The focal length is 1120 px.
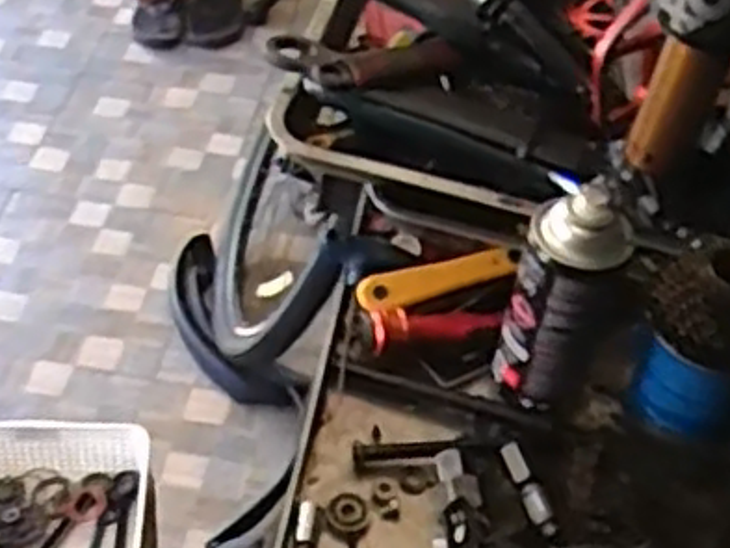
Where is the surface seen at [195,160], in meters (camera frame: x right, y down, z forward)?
(-0.355, -0.238, 2.347)

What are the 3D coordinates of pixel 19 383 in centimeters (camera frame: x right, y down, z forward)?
(-58.5, 18.6, 188.6)

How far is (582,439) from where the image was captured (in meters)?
0.756

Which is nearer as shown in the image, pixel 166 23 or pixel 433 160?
pixel 433 160

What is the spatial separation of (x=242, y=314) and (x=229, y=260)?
115mm

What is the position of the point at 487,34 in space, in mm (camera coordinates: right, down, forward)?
(94, -184, 863)

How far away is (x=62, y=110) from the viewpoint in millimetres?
2344

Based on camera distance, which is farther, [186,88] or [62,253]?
[186,88]

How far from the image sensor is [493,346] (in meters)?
0.800

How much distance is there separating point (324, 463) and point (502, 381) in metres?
0.140

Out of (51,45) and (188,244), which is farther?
(51,45)

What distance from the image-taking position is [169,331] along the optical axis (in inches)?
77.46

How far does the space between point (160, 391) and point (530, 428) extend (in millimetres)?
1215

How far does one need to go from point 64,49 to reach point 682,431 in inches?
80.21

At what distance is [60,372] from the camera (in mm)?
1893

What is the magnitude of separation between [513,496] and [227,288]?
1325 mm

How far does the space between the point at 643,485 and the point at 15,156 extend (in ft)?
6.014

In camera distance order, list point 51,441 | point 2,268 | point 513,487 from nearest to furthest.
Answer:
1. point 513,487
2. point 51,441
3. point 2,268

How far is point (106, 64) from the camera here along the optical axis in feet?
8.162

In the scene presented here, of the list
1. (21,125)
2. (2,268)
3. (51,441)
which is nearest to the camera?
(51,441)

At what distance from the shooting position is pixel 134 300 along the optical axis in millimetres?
2005

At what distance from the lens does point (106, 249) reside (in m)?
2.084

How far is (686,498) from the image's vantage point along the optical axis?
734 mm
